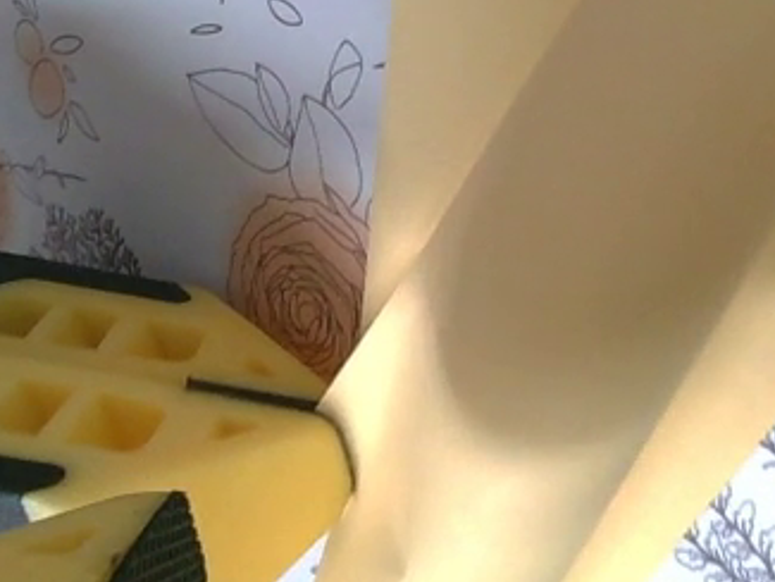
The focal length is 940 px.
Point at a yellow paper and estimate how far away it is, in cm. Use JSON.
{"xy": [504, 389], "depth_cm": 11.1}
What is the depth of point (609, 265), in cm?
9.9
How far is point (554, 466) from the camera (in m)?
0.109
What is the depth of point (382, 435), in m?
0.127
